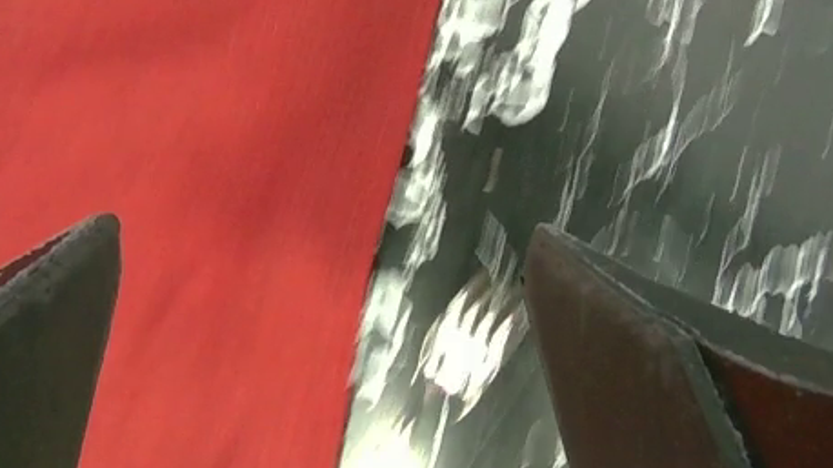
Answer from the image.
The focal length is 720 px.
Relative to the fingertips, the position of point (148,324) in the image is lower.
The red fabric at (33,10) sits 33.9 cm from the camera.
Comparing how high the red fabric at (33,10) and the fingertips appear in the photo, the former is higher.
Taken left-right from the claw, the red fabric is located 13.5 cm to the left.
